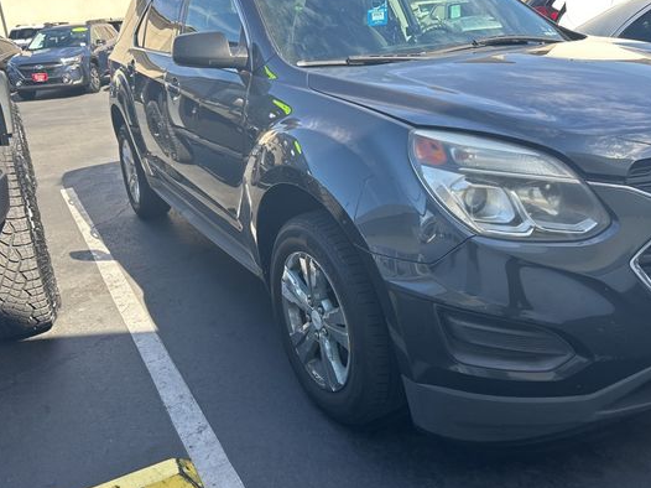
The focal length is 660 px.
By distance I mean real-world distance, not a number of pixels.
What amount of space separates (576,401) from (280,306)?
1286 millimetres

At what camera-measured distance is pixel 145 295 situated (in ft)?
12.8

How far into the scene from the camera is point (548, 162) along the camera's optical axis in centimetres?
183

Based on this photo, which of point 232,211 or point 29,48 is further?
point 29,48

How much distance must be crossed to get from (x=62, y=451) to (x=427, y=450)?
1373 millimetres

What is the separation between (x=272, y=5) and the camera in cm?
297

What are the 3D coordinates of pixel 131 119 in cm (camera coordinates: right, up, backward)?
(-138, 88, -466)

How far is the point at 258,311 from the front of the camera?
3592mm

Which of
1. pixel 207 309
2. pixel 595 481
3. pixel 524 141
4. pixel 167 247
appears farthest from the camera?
pixel 167 247

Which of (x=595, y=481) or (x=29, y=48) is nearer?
(x=595, y=481)

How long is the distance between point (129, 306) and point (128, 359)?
644mm

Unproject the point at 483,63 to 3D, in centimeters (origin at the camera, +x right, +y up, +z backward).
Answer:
(60, 68, -251)

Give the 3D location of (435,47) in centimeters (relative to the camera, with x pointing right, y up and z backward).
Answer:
(48, 87, -292)

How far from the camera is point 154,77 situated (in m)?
3.97

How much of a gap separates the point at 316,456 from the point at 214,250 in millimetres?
2353

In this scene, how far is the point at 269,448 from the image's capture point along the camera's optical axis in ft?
8.15

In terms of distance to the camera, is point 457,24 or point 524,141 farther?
point 457,24

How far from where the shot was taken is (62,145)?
904cm

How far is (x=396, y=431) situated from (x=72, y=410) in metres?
1.35

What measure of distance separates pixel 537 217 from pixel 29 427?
2.13m

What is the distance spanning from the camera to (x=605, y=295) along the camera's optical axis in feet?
5.75

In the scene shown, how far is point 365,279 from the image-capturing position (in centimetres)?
219

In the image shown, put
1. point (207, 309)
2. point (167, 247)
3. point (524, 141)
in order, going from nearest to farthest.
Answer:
point (524, 141)
point (207, 309)
point (167, 247)
